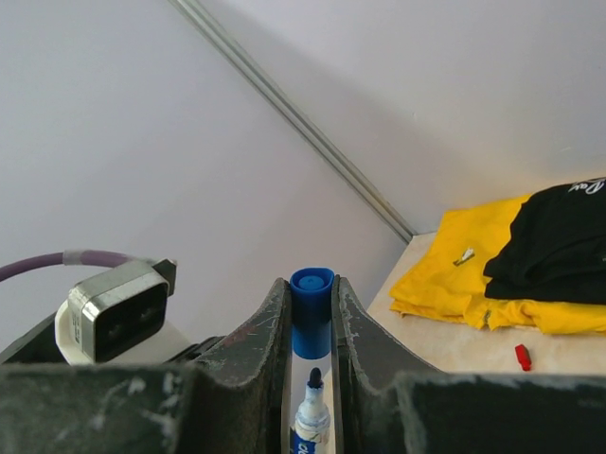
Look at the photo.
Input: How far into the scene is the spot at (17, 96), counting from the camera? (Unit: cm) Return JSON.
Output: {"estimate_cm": 73.5}
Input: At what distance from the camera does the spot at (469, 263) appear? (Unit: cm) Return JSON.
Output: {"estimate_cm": 68.0}
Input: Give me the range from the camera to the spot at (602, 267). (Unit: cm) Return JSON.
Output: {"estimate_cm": 45.5}
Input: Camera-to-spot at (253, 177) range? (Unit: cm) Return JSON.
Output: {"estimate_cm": 88.8}
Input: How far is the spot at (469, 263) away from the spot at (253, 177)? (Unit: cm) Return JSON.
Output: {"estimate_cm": 47.1}
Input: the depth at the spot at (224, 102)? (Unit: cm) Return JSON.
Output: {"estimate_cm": 88.7}
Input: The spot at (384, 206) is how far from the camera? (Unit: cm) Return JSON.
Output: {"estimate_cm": 98.9}
